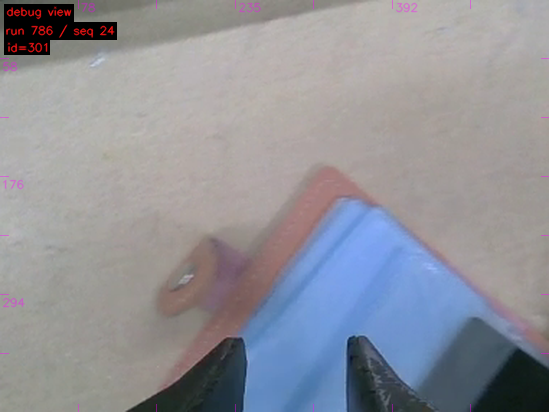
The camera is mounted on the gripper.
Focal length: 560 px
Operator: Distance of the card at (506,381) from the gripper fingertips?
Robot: Estimated at 94 millimetres.
